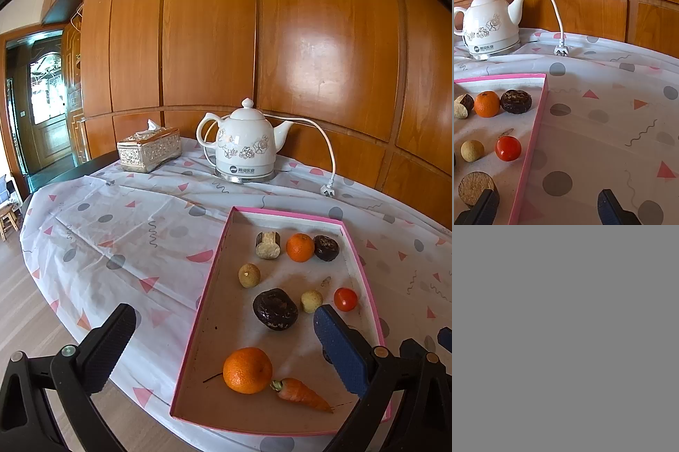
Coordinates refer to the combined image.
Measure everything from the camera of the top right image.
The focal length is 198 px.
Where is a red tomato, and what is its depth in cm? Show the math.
Location: (508, 148)
Endpoints: (494, 148), (521, 148)
Span in the image = 521 − 494 = 27 px
Real span ≈ 3.0 cm
Distance = focal length × real span / span in the image = 198 × 3.0 / 27 = 22.0 cm
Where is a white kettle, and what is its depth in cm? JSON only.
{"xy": [490, 27], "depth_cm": 41.8}
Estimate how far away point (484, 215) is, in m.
0.091
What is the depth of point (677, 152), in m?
0.228
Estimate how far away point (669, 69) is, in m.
0.362
